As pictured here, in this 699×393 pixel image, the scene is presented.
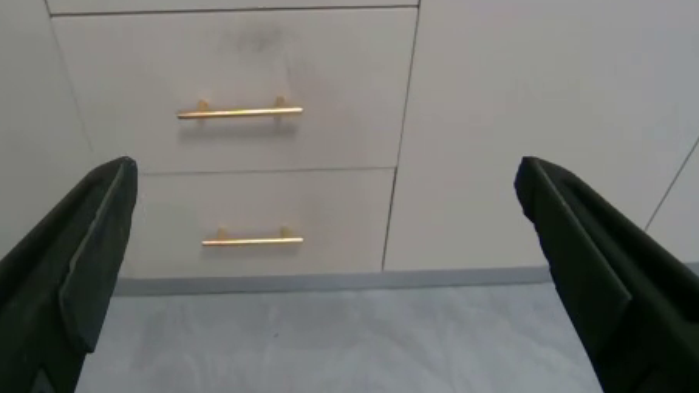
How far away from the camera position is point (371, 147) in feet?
2.206

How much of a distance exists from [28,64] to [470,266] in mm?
704

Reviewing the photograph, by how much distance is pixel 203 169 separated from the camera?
65.6cm

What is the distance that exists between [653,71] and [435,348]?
51.0cm

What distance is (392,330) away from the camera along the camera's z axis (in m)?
0.881

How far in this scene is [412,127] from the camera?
662 mm

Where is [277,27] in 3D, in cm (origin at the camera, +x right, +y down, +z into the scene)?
(-8.0, -18.5, 54.8)

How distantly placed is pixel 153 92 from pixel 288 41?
0.557 ft

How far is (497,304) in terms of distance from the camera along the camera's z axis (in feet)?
3.107

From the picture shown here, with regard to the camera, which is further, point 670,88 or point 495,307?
point 495,307

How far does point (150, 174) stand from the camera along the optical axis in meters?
0.651

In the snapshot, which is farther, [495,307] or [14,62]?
[495,307]

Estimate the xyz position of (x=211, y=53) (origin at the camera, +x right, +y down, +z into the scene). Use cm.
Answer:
(-15.6, -16.0, 55.4)

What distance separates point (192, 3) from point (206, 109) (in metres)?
0.127

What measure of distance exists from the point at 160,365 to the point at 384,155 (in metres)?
0.488

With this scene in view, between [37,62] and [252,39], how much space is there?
0.244m

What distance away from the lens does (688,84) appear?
2.227ft

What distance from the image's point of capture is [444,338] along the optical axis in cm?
88.4

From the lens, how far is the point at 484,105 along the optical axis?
65.7 centimetres

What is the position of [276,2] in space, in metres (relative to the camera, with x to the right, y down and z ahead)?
(-0.079, -0.206, 0.530)
